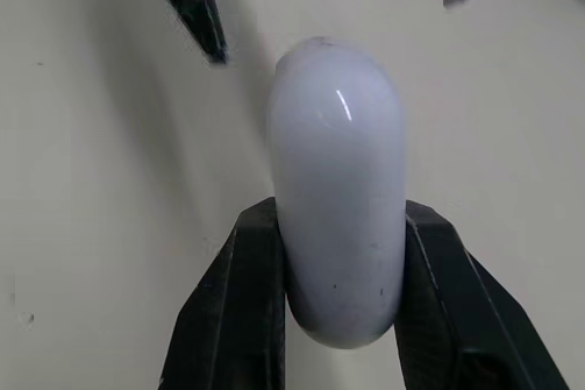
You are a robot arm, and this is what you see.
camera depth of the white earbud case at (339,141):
6.3cm.
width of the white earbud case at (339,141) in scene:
2.0cm.
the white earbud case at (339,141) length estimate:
5.0cm.
